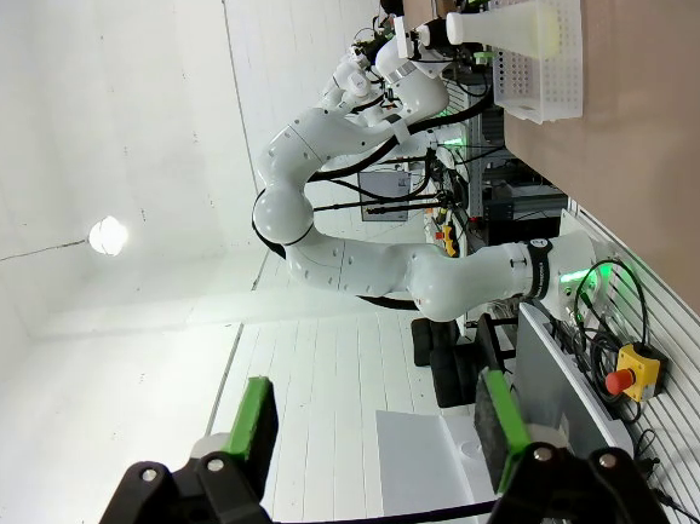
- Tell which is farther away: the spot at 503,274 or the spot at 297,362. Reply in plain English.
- The more distant is the spot at 297,362.
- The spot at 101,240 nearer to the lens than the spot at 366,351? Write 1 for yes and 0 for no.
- 0
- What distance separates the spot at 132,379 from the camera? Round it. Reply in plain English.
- About 9 ft from the camera.
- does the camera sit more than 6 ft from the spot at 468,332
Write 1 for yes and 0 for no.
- 1
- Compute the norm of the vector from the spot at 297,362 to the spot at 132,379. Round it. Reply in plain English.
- 4 ft
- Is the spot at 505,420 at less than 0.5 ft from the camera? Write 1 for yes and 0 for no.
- 1
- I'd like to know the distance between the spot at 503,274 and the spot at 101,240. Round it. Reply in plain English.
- approx 13 ft
